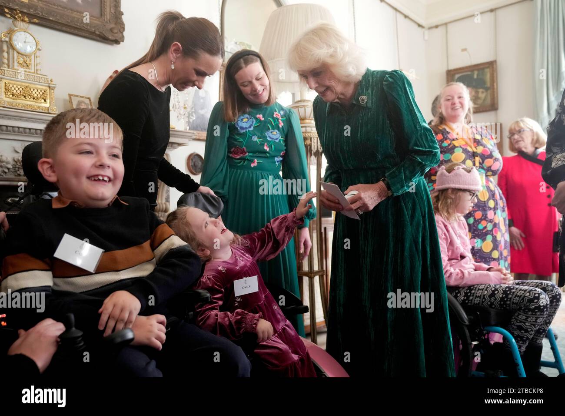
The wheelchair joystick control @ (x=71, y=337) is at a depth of 1.24 m.
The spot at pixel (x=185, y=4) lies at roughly 2.96 m from the camera.
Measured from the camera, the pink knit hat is 2.26 m away.
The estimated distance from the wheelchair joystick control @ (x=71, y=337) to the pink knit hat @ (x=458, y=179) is 1.60 m.
